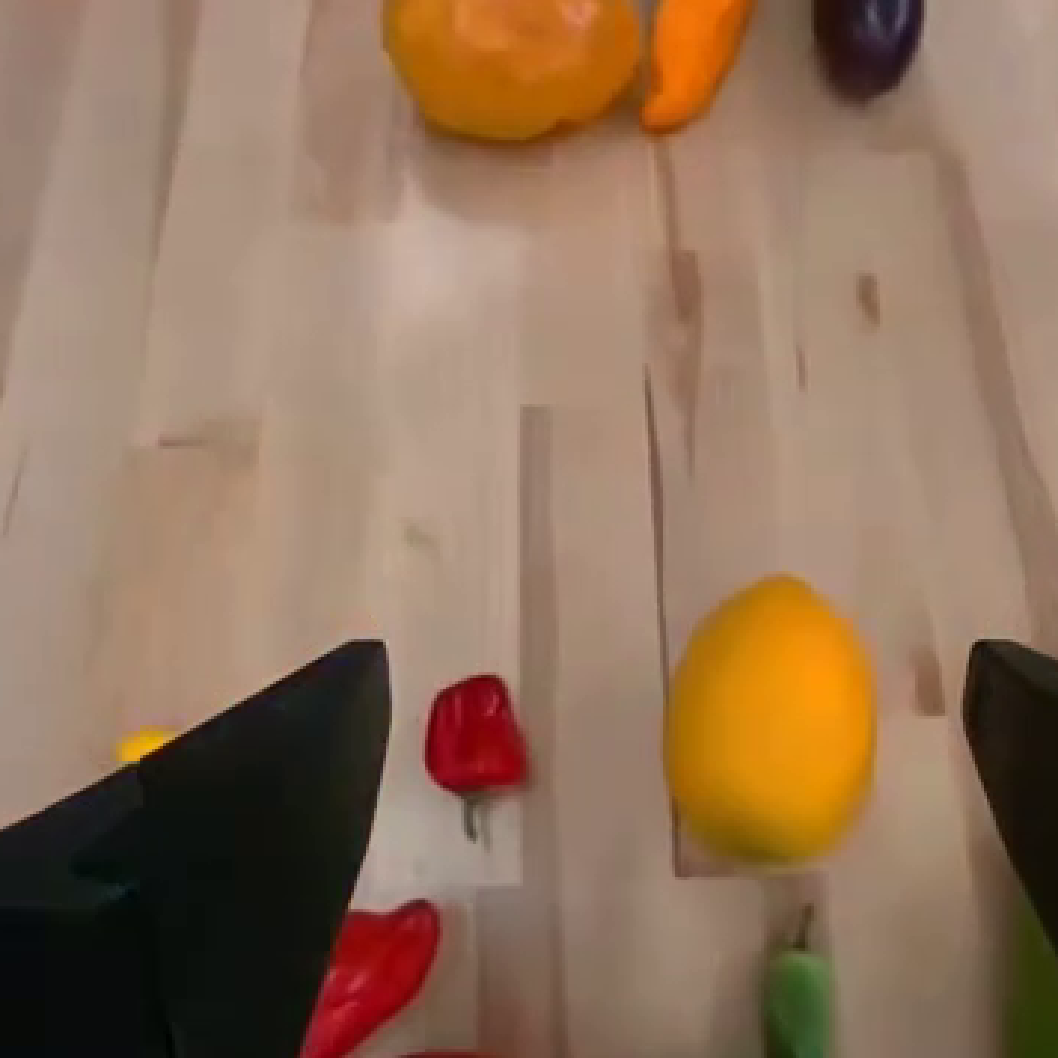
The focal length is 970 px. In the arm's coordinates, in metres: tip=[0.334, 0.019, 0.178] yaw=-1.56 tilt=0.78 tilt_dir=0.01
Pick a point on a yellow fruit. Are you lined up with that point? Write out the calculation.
Yellow fruit: pixel (771, 723)
Spot straight below the gripper: (644, 853)
Gap right in the image ~ 0.030 m
Gap up in the image ~ 0.026 m
Image right, in the arm's axes = (cos(yaw), sin(yaw)) = (cos(-1.56), sin(-1.56)) = (0.011, -1.000)
Image up, in the arm's axes = (-sin(yaw), cos(yaw)) = (1.000, 0.011)
Move = gap right * image right + gap up * image up = 0.030 * (0.011, -1.000) + 0.026 * (1.000, 0.011) = (0.026, -0.030) m
Goal = tip + move = (0.334, 0.019) + (0.026, -0.030) = (0.360, -0.011) m
Length of the move = sqrt(0.026**2 + (-0.030)**2) = 0.040 m
Lined up (within 0.02 m)? 0.040 >= 0.02, so no
